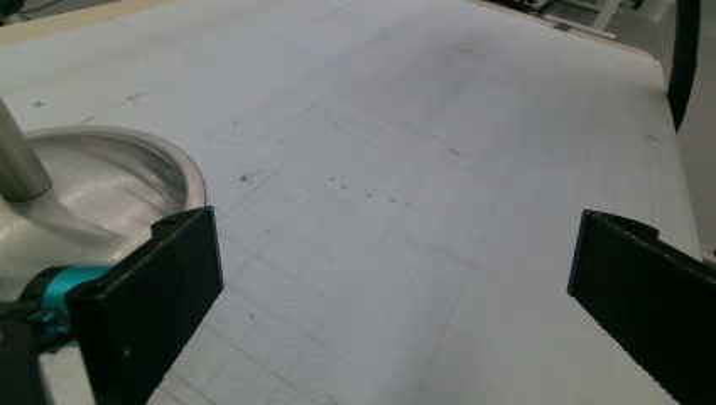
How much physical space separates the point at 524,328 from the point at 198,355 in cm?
14.4

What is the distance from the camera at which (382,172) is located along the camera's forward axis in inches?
9.52

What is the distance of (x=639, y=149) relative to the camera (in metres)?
0.32

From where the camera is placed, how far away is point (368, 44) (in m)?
0.40

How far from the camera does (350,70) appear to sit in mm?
347

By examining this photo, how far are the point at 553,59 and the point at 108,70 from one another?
18.64 inches

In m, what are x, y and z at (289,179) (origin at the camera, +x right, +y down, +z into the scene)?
(-0.042, -0.014, 0.223)

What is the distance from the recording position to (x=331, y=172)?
23.4cm

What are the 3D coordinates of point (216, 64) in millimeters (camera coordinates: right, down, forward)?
(-122, -119, 315)

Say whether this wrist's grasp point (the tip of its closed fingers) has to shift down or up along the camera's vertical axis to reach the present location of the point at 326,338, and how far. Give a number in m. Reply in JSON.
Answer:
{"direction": "down", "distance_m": 0.050}

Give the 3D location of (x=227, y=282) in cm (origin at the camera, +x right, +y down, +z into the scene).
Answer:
(-6.0, 3.6, 16.7)

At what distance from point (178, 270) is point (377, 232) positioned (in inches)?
5.32

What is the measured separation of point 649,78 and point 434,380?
1.632 ft

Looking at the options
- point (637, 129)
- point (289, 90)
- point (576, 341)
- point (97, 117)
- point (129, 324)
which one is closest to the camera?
point (129, 324)

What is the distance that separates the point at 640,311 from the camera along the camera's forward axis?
0.224 feet

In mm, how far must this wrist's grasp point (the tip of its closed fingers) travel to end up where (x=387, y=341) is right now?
68

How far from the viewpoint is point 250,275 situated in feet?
0.56

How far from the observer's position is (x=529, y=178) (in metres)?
0.26

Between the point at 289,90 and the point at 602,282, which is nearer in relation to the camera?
the point at 602,282

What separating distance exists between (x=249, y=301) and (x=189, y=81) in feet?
0.68

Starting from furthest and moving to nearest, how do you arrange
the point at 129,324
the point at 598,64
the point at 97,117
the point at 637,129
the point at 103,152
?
1. the point at 598,64
2. the point at 637,129
3. the point at 97,117
4. the point at 103,152
5. the point at 129,324

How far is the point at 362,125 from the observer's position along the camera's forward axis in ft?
0.92

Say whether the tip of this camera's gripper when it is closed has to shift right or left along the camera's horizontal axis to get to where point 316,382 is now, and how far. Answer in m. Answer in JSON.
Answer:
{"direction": "left", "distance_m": 0.026}

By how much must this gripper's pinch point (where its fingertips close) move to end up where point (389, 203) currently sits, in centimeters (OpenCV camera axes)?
(0.9, -0.7, 10.8)

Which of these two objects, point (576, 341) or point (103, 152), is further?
point (103, 152)

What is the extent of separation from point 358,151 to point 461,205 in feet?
0.26

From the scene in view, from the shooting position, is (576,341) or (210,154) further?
(210,154)
